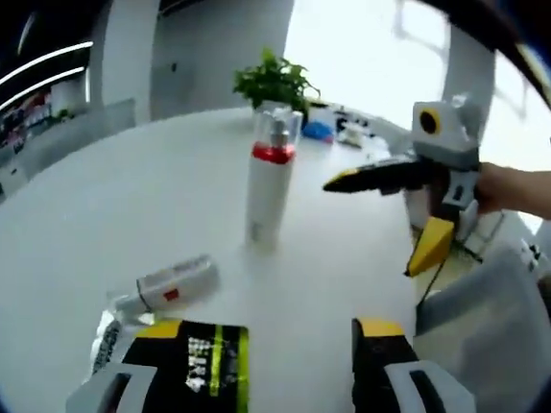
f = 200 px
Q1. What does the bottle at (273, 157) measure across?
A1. 0.042 meters

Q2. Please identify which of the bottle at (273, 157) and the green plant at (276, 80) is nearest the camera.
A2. The bottle

